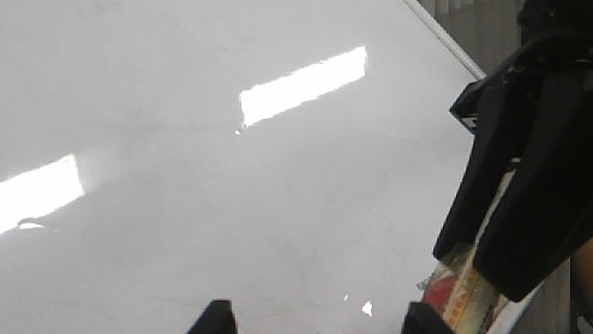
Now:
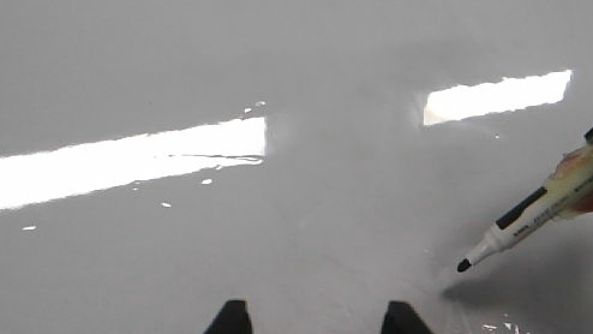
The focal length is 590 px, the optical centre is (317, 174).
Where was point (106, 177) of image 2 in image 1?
out of view
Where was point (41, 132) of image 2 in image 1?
out of view
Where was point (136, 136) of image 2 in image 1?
out of view
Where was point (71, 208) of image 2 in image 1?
out of view
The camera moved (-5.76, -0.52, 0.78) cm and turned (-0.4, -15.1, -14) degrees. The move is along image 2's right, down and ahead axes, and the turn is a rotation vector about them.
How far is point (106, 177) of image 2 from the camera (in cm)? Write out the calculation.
In image 1: out of view, so can't triangulate
Depth by eye ≈ 25.2 cm
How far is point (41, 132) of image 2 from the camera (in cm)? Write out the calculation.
In image 1: out of view, so can't triangulate
Depth by eye ≈ 25.0 cm
